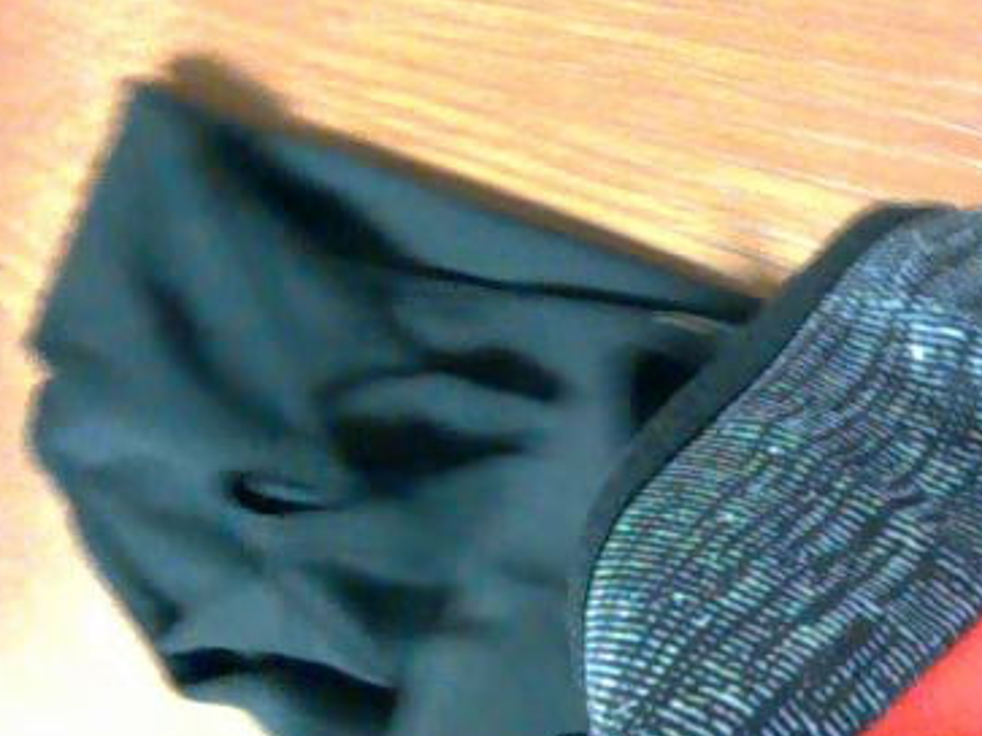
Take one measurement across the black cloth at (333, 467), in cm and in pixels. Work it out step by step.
Real span ≈ 17.2 cm
Opposite edges: (237, 704), (449, 185)
Span in pixels = sqrt((449 - 237)^2 + (704 - 185)^2) = 561 px
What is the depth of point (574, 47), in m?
0.219
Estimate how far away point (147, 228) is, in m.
0.267
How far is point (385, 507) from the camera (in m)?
0.245
